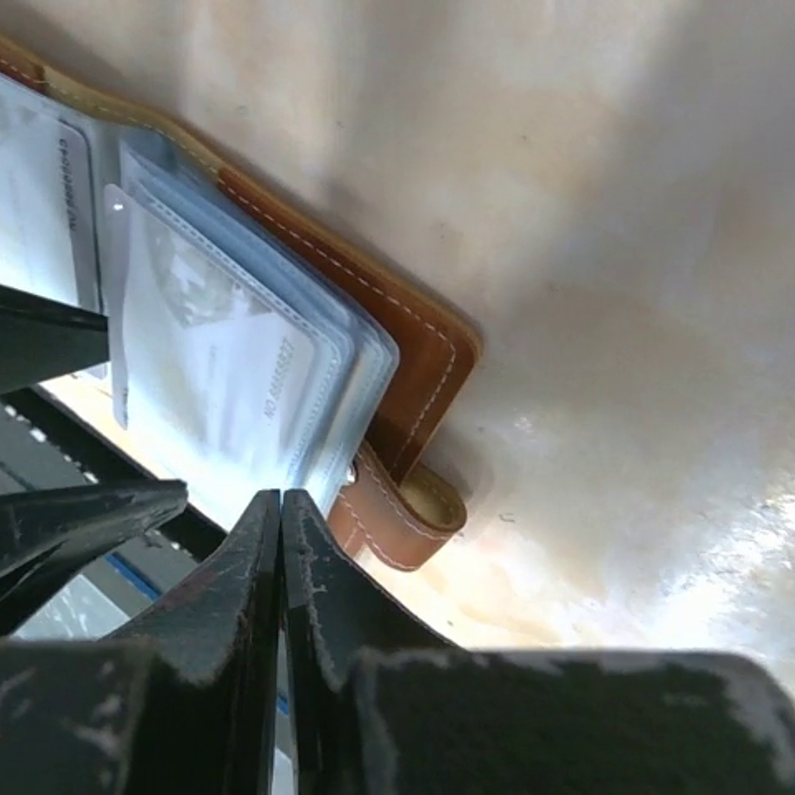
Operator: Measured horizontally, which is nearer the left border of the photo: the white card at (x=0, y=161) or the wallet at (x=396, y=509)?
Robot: the white card
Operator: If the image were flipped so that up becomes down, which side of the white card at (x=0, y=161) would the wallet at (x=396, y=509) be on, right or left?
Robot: right
